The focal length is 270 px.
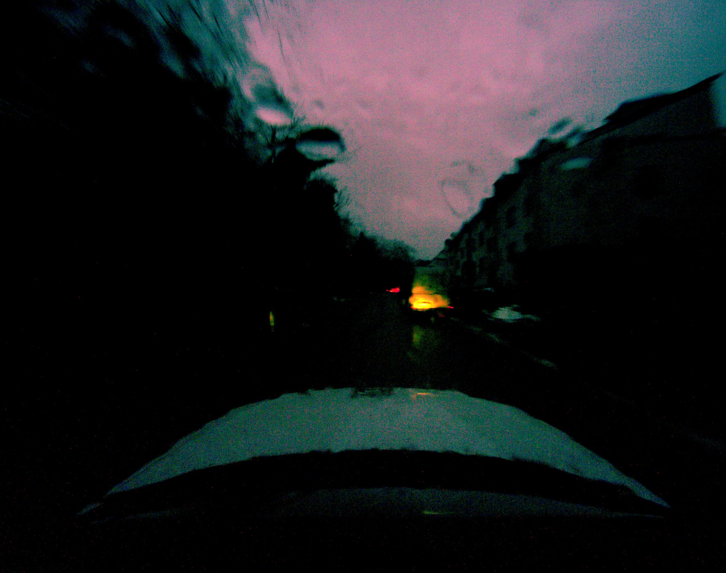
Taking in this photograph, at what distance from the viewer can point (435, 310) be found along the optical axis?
42.0 ft

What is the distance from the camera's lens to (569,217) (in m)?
16.7

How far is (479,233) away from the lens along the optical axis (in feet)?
99.9

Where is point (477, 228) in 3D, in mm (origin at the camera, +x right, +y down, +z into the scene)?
(12167, -6128, 30069)

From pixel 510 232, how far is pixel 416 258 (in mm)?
12618

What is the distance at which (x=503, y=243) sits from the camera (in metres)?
23.0

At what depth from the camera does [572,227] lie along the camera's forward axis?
54.4ft

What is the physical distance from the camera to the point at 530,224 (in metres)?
18.3

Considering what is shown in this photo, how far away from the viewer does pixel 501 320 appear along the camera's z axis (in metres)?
11.9

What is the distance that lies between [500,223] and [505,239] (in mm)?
1903

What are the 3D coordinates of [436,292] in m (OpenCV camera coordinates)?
(3.27, 0.35, 12.91)

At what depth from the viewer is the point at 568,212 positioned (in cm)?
1672

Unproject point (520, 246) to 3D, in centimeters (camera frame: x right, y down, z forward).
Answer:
(1109, -279, 1972)

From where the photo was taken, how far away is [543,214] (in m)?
16.9

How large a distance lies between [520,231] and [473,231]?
12343 millimetres
